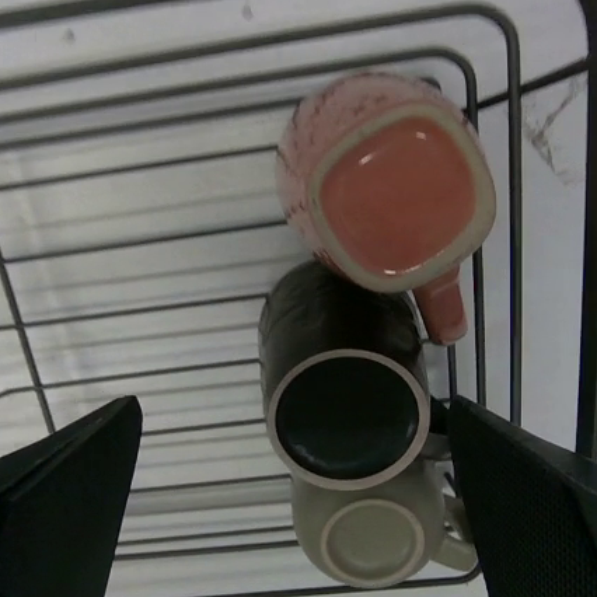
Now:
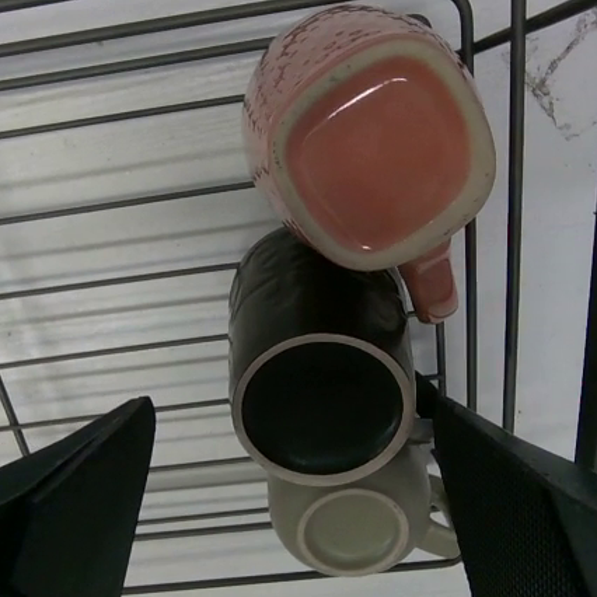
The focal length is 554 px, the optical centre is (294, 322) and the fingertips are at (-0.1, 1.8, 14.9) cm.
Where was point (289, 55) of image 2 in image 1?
[321, 114]
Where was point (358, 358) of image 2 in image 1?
[378, 371]
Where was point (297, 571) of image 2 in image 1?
[317, 586]
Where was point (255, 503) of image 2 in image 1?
[278, 522]
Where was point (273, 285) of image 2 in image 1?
[301, 310]
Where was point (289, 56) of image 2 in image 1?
[321, 116]
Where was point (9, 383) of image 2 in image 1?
[50, 403]
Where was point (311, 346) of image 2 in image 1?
[337, 360]
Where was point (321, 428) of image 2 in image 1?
[345, 435]
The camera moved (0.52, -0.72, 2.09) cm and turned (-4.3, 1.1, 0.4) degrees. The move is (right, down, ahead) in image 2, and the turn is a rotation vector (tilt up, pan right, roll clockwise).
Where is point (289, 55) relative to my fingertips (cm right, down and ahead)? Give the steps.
Same point in image 1: (321, 114)
Lens distortion: small
Corrected for the turn = (321, 114) rotated by (4.3, -1.1, -0.4) degrees = (309, 65)
Shift in x = 309 − 289 = 20 px
Pixels from centre = 309 − 294 = 15 px
Depth = (focal length × move right − pixels from centre × move ahead) ÷ shift = (554 × 0.52 − 15 × 2.09) ÷ 20 = (288.08 − 31.35) ÷ 20 = 256.73 ÷ 20 = 12.8 cm
Right of the camera = (x − centre x) × depth ÷ focal length = (289 − 294) × 12.8 ÷ 554 = -0.1 cm
Down from the camera = (y − centre y) × depth ÷ focal length = (55 − 322) × 12.8 ÷ 554 = -6.2 cm
Offset = (right, down, depth) − fingertips = (-0.1, -6.2, 12.8) − (-0.1, 1.8, 14.9) = (0.0, -8.0, -2.1) cm
Between the fingers? no
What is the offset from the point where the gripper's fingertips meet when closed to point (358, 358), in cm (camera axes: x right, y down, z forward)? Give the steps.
Same point in image 1: (378, 371)
Lens distortion: small
Corrected for the turn = (378, 371) rotated by (4.3, -1.1, -0.4) degrees = (367, 329)
Shift in y = 329 − 358 = -29 px
Pixels from centre = 329 − 322 = 7 px
Depth = (focal length × move down − pixels from centre × move ahead) ÷ shift = (554 × (-0.72) − 7 × 2.09) ÷ (-29) = (-398.88 − 14.63) ÷ (-29) = -413.51 ÷ (-29) = 14.3 cm
Right of the camera = (x − centre x) × depth ÷ focal length = (358 − 294) × 14.3 ÷ 554 = 1.7 cm
Down from the camera = (y − centre y) × depth ÷ focal length = (358 − 322) × 14.3 ÷ 554 = 0.9 cm
Offset = (right, down, depth) − fingertips = (1.7, 0.9, 14.3) − (-0.1, 1.8, 14.9) = (1.8, -0.9, -0.6) cm
Between the fingers? maybe
